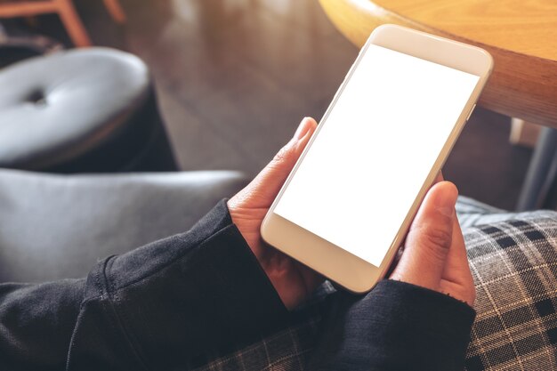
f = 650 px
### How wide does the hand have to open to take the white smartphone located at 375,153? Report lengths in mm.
64 millimeters

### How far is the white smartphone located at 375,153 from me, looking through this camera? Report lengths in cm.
33.4 centimeters

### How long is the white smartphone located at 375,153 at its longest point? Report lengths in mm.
134 millimeters

